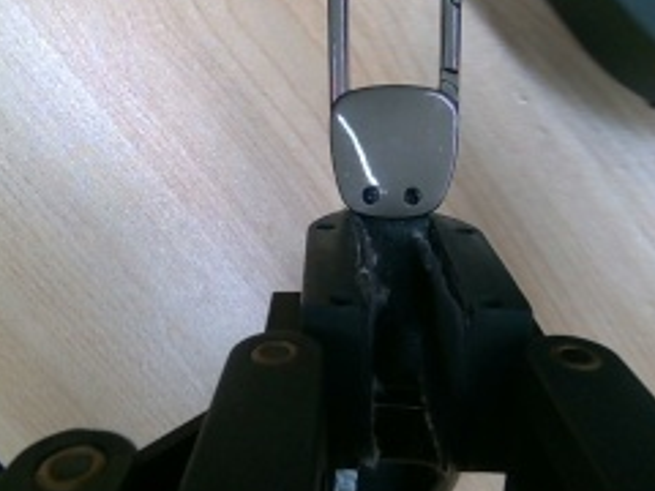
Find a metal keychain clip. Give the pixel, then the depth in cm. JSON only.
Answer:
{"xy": [391, 121], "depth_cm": 7.6}

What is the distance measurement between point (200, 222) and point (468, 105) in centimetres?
7.5

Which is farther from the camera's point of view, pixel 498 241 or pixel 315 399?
pixel 498 241

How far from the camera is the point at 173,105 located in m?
0.152

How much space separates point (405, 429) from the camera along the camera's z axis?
8.1cm

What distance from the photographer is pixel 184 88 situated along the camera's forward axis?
0.495 feet

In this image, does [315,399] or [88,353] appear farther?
[88,353]

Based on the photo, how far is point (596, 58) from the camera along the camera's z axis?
143mm

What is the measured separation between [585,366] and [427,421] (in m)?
0.023

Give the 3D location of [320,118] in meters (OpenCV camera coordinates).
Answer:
(-0.002, -0.032, 0.151)

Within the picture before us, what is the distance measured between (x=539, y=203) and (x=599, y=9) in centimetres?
4.9

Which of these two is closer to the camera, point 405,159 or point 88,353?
point 405,159

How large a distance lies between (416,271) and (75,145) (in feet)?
0.358

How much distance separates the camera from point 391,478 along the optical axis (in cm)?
8.0

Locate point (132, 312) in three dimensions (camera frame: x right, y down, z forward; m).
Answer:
(-0.053, 0.018, 0.162)

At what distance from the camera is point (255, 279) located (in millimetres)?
159

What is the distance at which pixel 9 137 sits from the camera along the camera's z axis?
15.5 centimetres

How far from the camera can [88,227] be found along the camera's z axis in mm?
158
